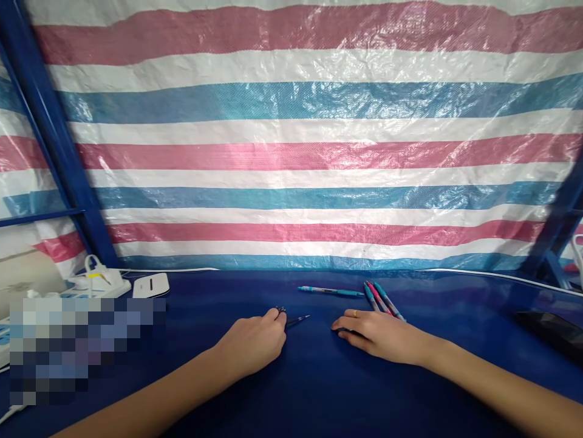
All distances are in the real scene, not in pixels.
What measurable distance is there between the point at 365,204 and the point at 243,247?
382 mm

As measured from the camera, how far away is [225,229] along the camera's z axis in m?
0.57

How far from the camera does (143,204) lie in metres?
0.55

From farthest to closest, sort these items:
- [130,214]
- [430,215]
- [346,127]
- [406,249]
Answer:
[130,214] > [406,249] > [430,215] > [346,127]

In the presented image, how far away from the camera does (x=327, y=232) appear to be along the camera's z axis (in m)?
0.55

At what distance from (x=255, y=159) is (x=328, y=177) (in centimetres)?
17.7

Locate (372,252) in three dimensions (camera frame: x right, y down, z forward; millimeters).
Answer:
(223, 122, 524)

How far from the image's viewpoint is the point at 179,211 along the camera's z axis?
55.8 cm

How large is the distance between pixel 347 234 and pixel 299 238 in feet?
0.45

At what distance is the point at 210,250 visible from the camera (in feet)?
1.95

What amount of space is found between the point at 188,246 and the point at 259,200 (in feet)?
0.95

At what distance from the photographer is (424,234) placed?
48.6 cm

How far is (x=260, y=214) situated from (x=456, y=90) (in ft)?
1.79

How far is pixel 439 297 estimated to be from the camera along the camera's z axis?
1.825 feet

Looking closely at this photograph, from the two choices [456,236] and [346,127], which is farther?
[456,236]

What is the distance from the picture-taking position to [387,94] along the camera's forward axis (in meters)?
0.36

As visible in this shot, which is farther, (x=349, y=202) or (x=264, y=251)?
(x=264, y=251)

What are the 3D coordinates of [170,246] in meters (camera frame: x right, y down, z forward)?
(-0.354, 0.108, 0.598)

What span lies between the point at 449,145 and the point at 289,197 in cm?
40.5

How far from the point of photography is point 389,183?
0.47 meters

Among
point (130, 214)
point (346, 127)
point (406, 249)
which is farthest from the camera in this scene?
point (130, 214)

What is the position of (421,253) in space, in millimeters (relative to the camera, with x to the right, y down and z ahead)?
(359, 125, 514)
